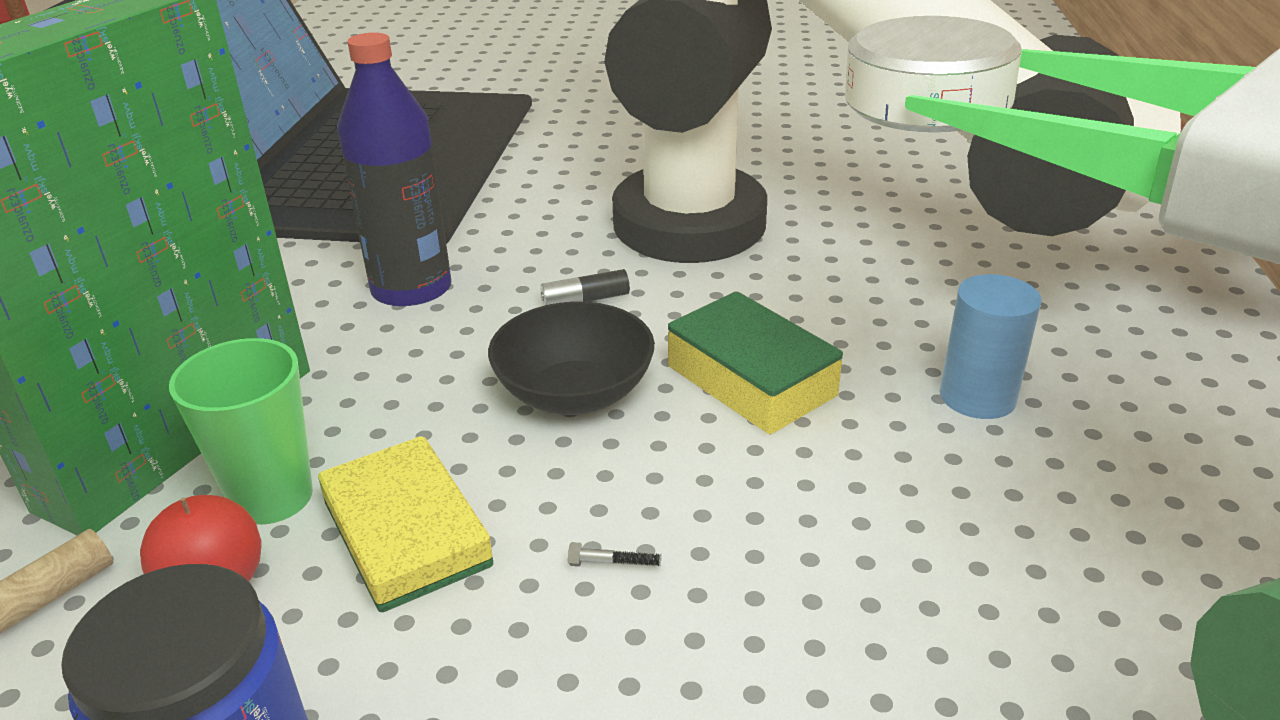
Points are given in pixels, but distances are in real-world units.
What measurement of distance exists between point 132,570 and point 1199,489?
654mm

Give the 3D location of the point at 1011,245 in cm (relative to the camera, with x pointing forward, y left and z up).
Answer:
(90.6, -32.5, 10.0)

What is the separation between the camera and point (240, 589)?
0.430 metres

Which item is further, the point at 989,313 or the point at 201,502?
the point at 989,313

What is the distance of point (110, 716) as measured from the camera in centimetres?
38.7

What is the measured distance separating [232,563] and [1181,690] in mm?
504

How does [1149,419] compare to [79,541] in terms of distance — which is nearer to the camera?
[79,541]

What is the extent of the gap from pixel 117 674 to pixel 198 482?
29.5 cm

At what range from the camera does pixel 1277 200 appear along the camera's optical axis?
38.5 cm

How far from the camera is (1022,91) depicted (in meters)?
0.686

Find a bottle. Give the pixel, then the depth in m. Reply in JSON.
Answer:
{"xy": [392, 180], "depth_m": 0.782}

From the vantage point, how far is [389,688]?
0.540 m

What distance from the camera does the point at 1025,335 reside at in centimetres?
67.5

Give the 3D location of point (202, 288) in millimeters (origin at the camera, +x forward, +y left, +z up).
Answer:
(662, 280, 46)

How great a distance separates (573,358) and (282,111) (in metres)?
0.533

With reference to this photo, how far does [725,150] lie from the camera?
0.872m

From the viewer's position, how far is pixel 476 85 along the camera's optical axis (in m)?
1.252

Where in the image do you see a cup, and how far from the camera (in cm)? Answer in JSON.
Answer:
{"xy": [252, 432], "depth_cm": 59.2}

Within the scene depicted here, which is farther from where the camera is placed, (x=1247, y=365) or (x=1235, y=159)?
(x=1247, y=365)
